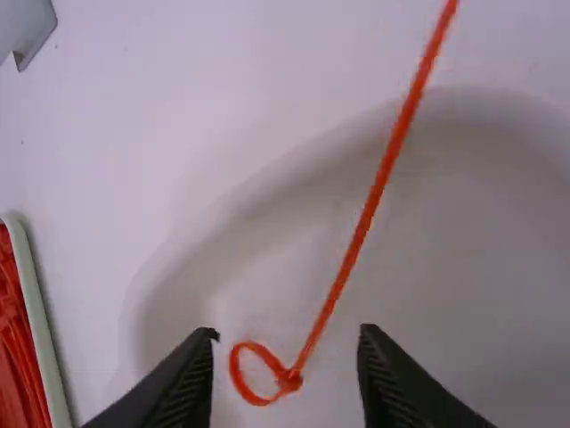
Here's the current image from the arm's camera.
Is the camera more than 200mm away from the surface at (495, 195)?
No

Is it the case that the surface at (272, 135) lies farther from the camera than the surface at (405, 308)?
Yes

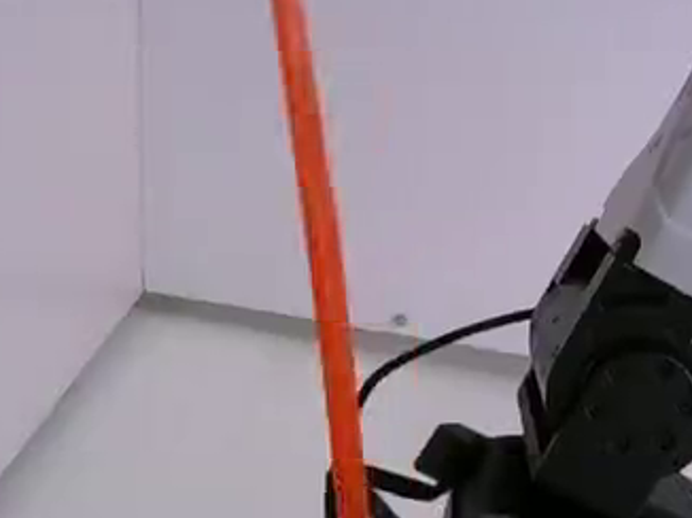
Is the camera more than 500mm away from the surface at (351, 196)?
Yes

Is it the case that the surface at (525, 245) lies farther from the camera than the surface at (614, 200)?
Yes

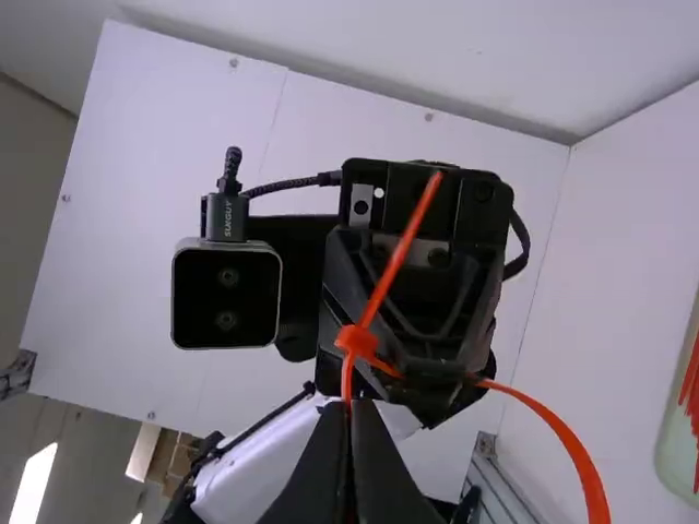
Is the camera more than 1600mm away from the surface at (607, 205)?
No

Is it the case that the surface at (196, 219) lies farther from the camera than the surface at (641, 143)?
Yes

